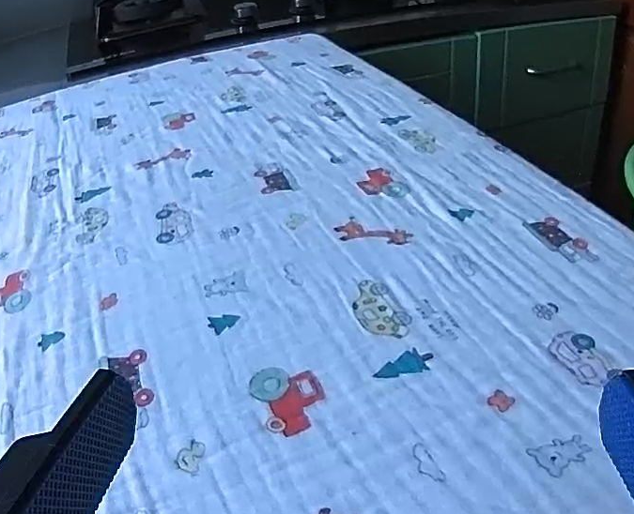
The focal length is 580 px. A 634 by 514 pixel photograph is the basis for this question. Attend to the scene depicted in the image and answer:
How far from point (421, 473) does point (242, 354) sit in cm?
11.7

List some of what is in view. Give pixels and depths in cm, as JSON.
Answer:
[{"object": "table", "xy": [269, 264], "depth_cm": 37.1}]

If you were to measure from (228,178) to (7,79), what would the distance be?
2.045 feet

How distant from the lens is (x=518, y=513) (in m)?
0.218

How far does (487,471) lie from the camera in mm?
237

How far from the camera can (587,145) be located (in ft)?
4.069

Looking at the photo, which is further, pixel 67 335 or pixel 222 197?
pixel 222 197

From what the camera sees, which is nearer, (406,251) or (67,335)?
(67,335)

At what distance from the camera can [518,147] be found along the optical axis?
1153mm

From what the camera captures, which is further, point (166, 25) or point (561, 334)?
point (166, 25)

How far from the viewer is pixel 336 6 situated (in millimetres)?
997

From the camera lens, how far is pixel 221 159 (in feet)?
1.618

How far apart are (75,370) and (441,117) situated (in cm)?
39.7

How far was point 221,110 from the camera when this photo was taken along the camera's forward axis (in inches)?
23.00

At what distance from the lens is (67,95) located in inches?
26.92

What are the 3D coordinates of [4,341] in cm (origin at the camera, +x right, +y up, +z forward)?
(-19.8, -5.6, 32.7)

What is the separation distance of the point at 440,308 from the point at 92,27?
0.992 metres

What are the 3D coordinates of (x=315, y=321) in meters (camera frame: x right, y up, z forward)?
(-0.001, -0.036, 0.326)
